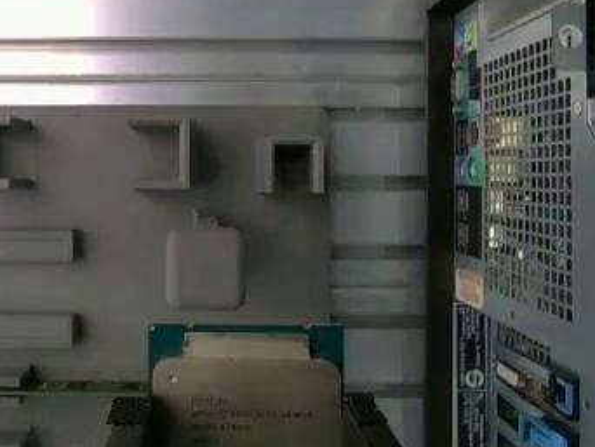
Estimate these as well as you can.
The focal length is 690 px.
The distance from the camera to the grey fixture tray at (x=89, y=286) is 38.6 cm.
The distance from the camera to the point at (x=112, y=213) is 38.5 cm.
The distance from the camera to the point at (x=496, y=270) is 34.4 cm.
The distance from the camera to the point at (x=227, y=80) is 39.5 cm.
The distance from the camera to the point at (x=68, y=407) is 38.8 cm.
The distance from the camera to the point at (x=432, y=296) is 40.1 cm.
